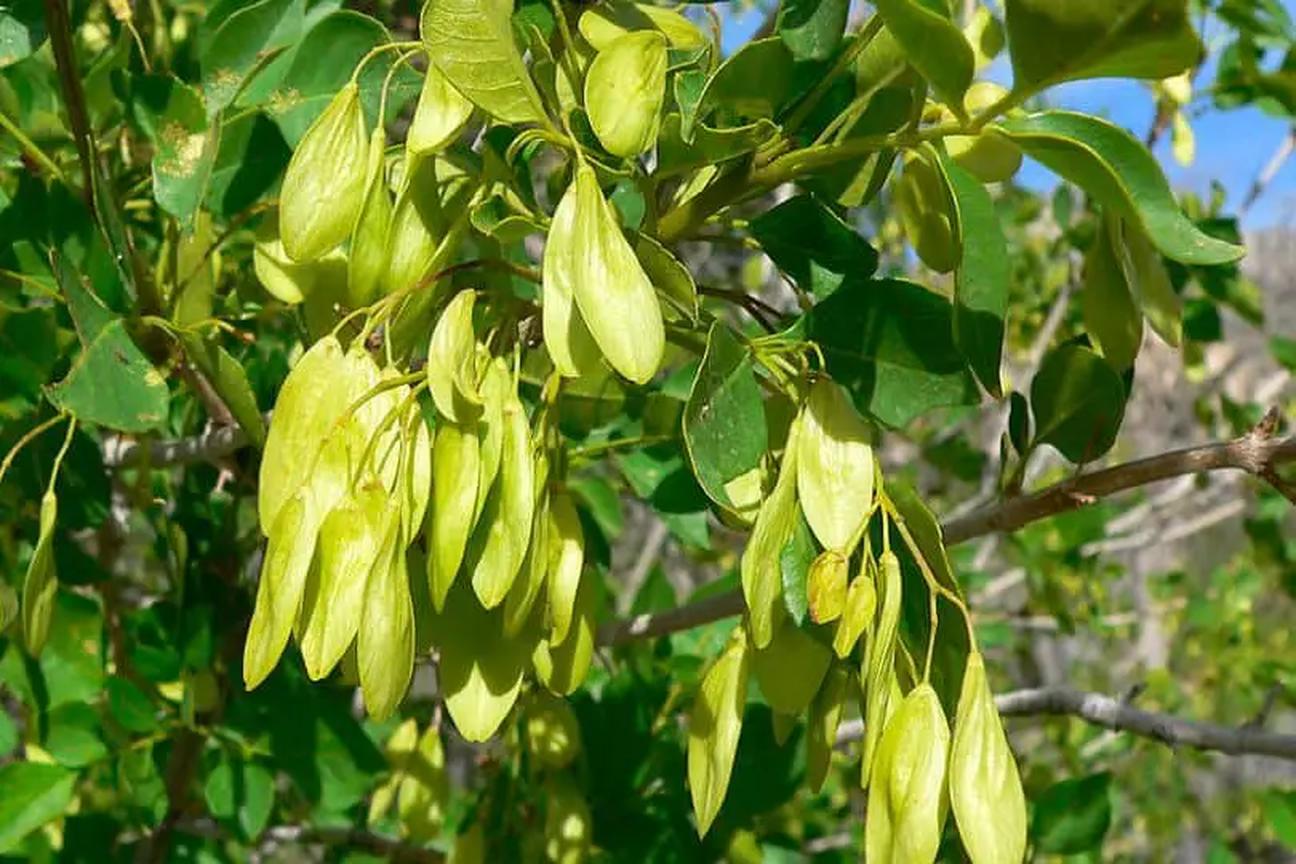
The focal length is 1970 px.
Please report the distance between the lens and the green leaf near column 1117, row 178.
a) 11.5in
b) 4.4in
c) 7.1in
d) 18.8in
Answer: c
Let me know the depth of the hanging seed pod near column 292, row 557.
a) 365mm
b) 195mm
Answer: b
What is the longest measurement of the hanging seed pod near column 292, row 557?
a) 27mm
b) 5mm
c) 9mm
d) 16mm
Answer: a
